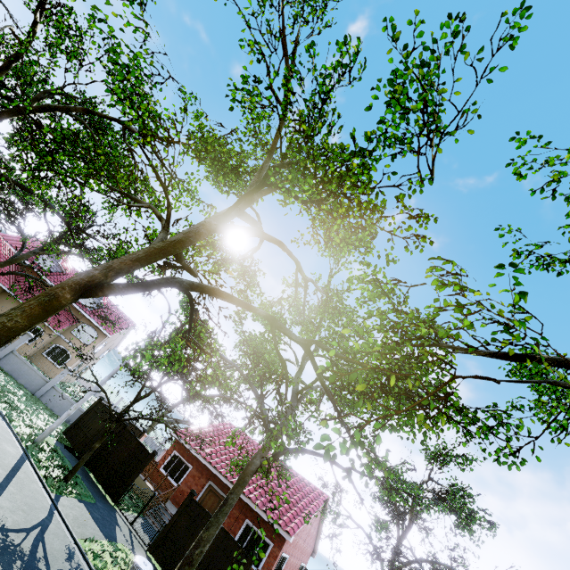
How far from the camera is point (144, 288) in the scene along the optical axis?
20.4ft

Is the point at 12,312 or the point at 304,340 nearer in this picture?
the point at 12,312

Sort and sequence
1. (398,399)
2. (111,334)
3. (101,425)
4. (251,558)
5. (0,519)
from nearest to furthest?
(398,399), (0,519), (251,558), (101,425), (111,334)

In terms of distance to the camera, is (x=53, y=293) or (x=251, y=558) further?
(x=251, y=558)

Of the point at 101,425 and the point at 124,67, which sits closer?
the point at 124,67

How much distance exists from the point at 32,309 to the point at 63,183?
821 centimetres

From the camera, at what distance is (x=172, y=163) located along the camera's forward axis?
762 centimetres

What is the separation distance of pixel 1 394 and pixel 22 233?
13.7 m

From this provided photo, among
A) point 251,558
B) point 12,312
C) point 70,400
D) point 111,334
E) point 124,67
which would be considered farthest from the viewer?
point 111,334

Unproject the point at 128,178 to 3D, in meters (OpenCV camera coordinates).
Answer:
(-7.38, -4.98, 13.40)

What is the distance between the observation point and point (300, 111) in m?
7.38

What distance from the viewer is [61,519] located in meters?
9.82

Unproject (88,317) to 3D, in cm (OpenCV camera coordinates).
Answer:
(-2123, 347, 3089)

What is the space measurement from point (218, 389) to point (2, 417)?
10761 millimetres

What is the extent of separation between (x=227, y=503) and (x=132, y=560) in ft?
13.6

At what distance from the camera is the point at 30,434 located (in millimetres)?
13609

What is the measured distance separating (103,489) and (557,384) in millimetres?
18896

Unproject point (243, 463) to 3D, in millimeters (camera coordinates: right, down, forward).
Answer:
(-2150, 9311, 14915)

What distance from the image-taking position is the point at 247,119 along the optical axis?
409 inches

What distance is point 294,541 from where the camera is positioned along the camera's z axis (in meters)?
17.3

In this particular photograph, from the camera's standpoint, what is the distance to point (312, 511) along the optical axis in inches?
715

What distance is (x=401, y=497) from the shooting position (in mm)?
13127

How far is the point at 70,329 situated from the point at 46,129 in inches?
1144
